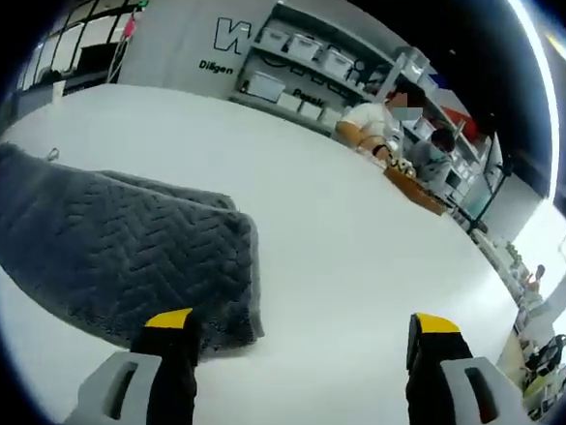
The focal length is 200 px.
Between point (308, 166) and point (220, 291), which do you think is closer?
point (220, 291)

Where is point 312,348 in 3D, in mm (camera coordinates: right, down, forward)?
(23, 112, 142)

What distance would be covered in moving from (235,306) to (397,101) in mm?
1441

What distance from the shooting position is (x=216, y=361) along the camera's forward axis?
0.357 feet

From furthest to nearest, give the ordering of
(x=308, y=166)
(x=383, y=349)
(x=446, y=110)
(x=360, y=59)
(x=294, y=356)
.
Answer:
1. (x=446, y=110)
2. (x=360, y=59)
3. (x=308, y=166)
4. (x=383, y=349)
5. (x=294, y=356)

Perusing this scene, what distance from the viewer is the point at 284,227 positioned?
26.4cm

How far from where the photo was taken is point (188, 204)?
0.208 m

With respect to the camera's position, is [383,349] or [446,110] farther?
[446,110]

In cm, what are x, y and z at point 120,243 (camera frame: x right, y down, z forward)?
(-14.0, 2.4, 13.4)

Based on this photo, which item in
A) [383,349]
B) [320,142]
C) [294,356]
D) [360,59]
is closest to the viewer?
[294,356]

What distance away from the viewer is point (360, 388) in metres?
0.116

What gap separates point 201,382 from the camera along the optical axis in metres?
0.092

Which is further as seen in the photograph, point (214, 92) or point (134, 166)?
point (214, 92)

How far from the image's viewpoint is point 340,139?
1173 mm

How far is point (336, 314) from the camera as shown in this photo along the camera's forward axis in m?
0.180

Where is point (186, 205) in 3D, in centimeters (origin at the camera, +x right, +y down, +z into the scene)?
(-10.5, -0.8, 20.5)

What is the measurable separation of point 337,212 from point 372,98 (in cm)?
219.1

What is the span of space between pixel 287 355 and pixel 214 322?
0.208 ft

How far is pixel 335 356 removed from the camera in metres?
0.140

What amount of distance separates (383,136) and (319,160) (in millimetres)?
816

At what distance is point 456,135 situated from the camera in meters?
2.162

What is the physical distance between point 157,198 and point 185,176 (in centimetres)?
8.1

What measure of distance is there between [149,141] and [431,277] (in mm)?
601
